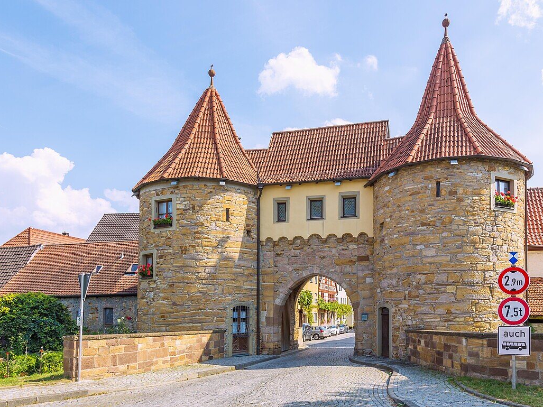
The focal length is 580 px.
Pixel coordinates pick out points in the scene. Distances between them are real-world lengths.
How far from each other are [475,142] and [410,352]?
7.16 metres

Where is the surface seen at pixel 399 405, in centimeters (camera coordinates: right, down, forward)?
(226, 356, 1016)

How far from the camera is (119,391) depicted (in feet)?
40.2

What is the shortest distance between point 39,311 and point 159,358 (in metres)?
8.52

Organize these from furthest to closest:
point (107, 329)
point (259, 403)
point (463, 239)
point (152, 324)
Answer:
point (107, 329) > point (152, 324) > point (463, 239) > point (259, 403)

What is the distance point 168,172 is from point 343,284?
26.1 ft

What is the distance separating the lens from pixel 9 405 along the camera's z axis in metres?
10.3

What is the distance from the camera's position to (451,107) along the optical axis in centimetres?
2104

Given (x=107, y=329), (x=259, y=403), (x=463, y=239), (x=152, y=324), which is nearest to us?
(x=259, y=403)

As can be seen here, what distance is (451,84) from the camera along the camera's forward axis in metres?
21.7

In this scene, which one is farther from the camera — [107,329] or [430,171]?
[107,329]

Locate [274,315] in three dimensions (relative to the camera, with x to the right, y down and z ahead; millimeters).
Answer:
(126, 4445, 22953)

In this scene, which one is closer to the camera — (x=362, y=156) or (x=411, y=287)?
(x=411, y=287)

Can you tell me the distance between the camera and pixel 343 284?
72.9 ft

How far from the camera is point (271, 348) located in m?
22.8

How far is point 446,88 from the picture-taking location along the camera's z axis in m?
21.8

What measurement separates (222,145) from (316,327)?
2532 cm

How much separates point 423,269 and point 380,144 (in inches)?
278

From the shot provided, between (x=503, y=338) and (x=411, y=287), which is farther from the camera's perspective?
(x=411, y=287)

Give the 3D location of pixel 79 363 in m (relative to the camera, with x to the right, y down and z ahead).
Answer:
(-4.34, 3.61, 13.05)

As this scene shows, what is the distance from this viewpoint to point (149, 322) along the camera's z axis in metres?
21.6

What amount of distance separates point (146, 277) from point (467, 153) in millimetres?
12474

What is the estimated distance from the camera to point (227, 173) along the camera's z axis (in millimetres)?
22298
